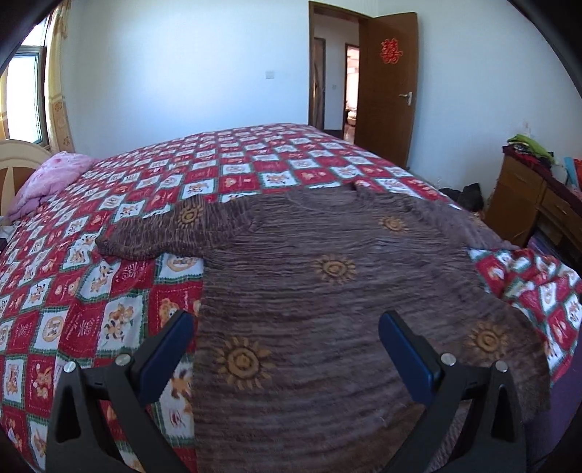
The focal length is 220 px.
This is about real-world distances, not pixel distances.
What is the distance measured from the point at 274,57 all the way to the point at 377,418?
260.1 cm

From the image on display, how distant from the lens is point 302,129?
1.068 m

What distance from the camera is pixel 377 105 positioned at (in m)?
2.062

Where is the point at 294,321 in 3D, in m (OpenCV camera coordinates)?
(0.011, 0.074, 0.220)

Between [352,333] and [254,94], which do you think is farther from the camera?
[254,94]

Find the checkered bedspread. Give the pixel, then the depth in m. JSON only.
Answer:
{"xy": [109, 283], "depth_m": 0.253}

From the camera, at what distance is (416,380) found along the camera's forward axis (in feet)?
0.202

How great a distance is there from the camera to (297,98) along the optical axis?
78.92 inches

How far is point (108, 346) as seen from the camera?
0.178 m

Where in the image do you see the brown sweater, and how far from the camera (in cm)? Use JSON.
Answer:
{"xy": [327, 291], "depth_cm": 25.0}

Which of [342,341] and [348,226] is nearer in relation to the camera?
[342,341]

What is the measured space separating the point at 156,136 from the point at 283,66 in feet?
4.912

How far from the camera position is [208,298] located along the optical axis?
0.235 meters

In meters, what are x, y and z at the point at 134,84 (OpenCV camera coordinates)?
(-1.495, -1.634, 1.381)

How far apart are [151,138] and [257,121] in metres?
1.134

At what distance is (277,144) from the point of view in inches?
31.57

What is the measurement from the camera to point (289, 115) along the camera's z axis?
6.913 feet

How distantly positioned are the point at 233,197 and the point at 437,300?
15.98 inches

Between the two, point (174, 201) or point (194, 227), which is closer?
point (194, 227)
